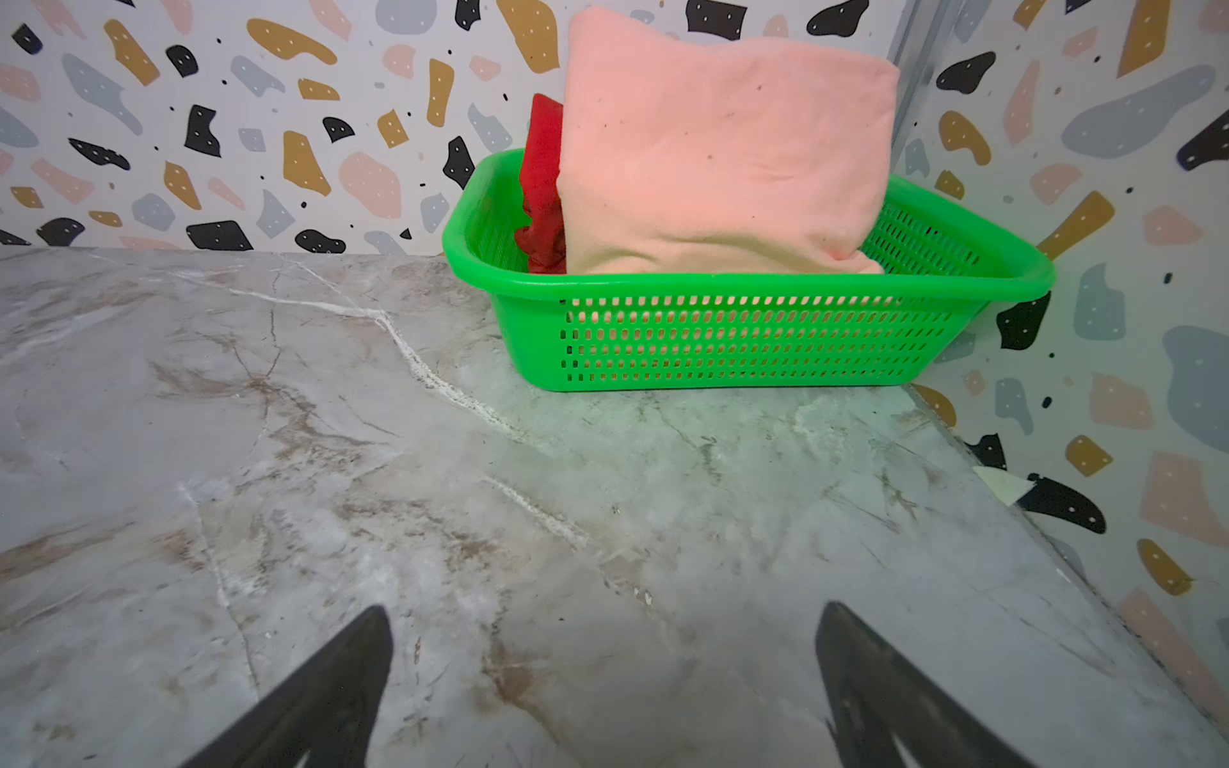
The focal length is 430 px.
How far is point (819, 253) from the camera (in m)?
0.276
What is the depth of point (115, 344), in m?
0.312
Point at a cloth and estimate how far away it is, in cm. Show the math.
Pixel: (723, 164)
Endpoints: (562, 138), (889, 164)
Apparent span = sqrt((889 - 562)**2 + (164 - 138)**2) = 328 px
Actual span ~ 22.3 cm
Depth = focal length * actual span / apparent span = 430 * 22.3 / 328 = 29.2 cm
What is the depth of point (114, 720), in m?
0.153
